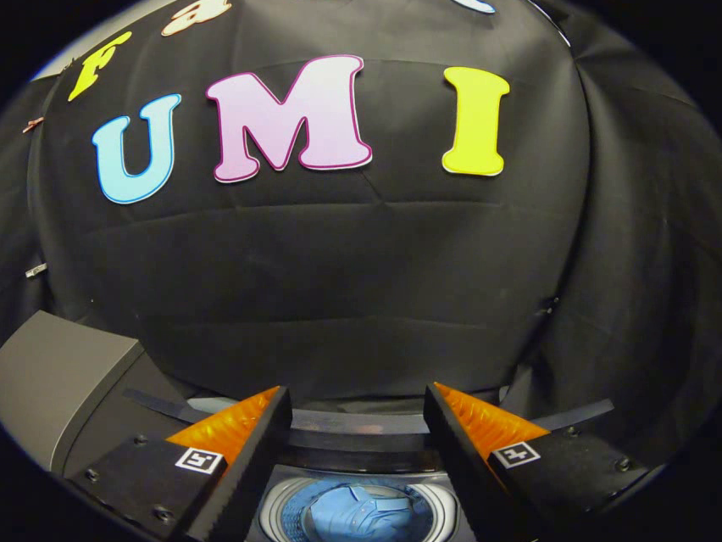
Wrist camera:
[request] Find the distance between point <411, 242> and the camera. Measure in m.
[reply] 0.610 m.
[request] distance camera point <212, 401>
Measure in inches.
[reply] 38.2 in.
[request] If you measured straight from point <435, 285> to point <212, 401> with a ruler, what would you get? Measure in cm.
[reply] 112.2 cm.
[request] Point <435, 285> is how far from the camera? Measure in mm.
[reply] 662 mm.
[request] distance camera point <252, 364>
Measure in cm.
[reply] 81.1 cm.
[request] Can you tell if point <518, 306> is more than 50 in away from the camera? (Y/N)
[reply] N.
